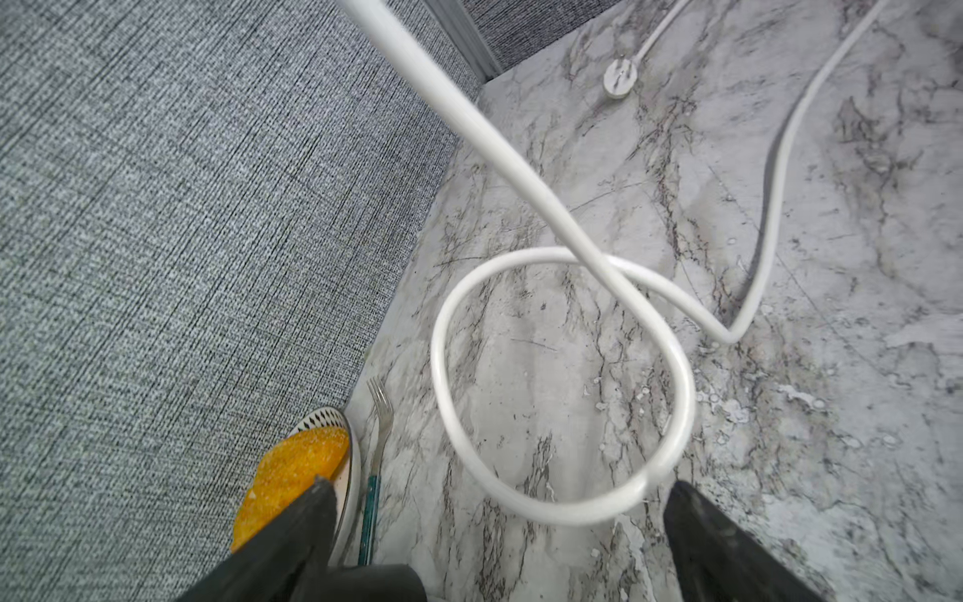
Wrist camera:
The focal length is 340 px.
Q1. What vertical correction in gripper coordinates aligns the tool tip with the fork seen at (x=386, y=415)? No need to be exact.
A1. down 19 cm

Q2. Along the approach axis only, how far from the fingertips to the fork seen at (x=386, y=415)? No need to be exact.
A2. roughly 23 cm

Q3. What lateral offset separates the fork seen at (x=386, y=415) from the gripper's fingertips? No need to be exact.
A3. left 12 cm

